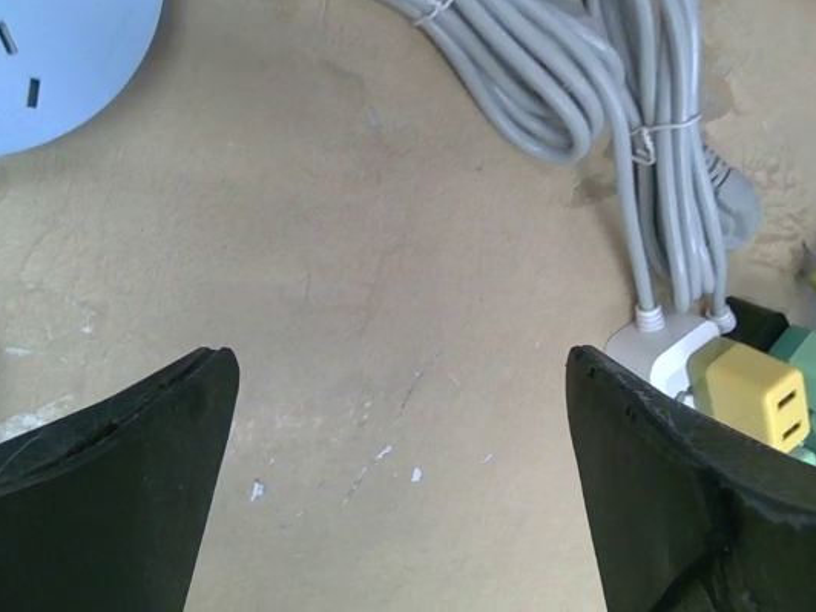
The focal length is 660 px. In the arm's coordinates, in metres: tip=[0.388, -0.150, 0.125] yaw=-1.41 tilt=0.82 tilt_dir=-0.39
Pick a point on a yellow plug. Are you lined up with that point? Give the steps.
Yellow plug: at (750, 396)
Spot straight below the gripper: (266, 276)
Error right in the image ≈ 0.194 m
Error up in the image ≈ -0.061 m
Image right, in the arm's axes = (cos(yaw), sin(yaw)) = (cos(-1.41), sin(-1.41)) = (0.160, -0.987)
Image up, in the arm's axes = (-sin(yaw), cos(yaw)) = (0.987, 0.160)
Move = error right × image right + error up × image up = 0.194 × (0.160, -0.987) + (-0.061) × (0.987, 0.160) = (-0.029, -0.201) m
Goal = tip + move = (0.388, -0.150) + (-0.029, -0.201) = (0.359, -0.351) m
Distance to move = √((-0.029)² + (-0.201)²) = 0.203 m
Lined up (within 0.02 m)? 0.203 ≥ 0.02, so no
